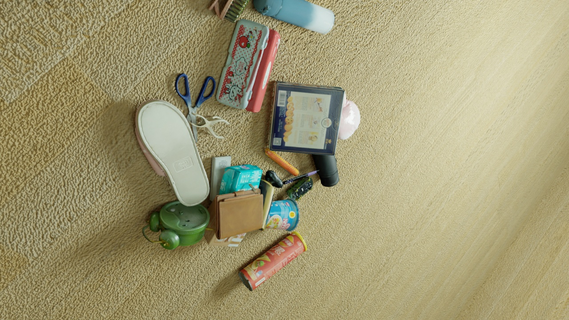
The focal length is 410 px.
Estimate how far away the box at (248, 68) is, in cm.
97.9
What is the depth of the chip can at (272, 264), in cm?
123.5
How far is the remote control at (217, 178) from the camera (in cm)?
104.5
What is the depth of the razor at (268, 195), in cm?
109.8
